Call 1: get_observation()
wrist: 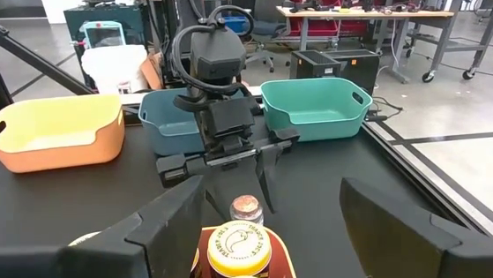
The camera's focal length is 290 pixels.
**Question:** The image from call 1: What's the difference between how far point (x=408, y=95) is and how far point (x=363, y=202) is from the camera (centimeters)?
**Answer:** 295.2 centimeters.

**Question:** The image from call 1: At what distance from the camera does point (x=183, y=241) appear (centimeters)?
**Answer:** 8.0 centimeters.

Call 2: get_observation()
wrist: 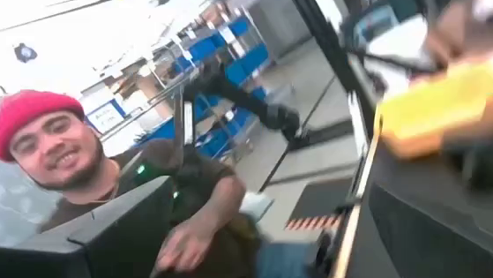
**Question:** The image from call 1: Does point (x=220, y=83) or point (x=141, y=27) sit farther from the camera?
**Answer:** Point (x=141, y=27).

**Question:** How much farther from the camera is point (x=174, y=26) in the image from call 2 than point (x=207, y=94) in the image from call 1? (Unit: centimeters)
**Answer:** 366.8 centimeters.

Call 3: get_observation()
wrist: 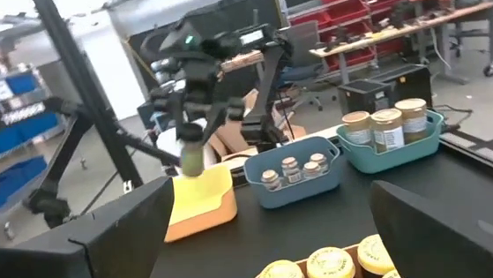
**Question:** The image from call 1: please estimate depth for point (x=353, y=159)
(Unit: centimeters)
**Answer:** 51.2 centimeters.

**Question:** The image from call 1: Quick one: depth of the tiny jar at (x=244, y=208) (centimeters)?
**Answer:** 32.5 centimeters.

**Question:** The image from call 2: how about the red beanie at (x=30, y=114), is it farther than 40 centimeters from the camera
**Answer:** Yes.

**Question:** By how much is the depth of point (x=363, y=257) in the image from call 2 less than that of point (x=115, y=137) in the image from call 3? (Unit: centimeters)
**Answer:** 26.3 centimeters.

